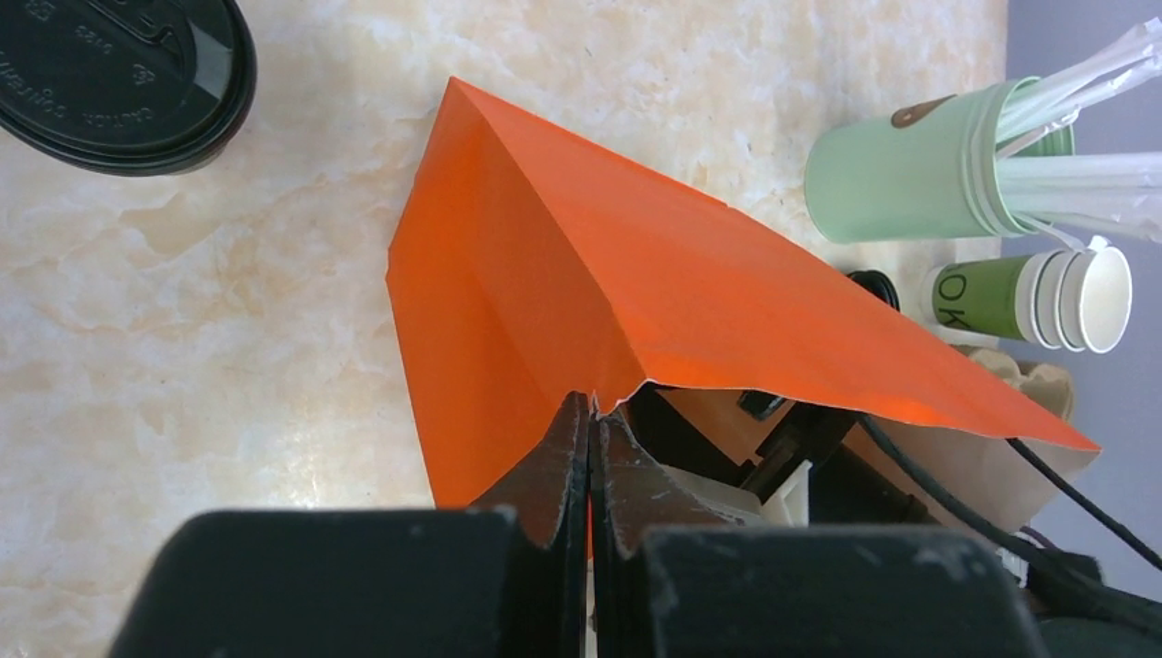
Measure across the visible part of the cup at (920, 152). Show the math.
Actual span: about 10.1 cm
Edges: (919, 104), (924, 237)
Span in the image = sqrt((924 - 919)^2 + (237 - 104)^2) = 133 px
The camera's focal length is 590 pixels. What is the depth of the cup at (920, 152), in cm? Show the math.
Distance from the camera = focal length * actual span / span in the image = 590 * 10.1 / 133 = 44.8 cm
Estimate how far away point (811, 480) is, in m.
0.215
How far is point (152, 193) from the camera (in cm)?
30.4
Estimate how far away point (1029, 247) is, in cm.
66.6
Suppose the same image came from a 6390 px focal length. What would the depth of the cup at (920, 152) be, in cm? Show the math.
Distance from the camera = focal length * actual span / span in the image = 6390 * 10.1 / 133 = 485.3 cm
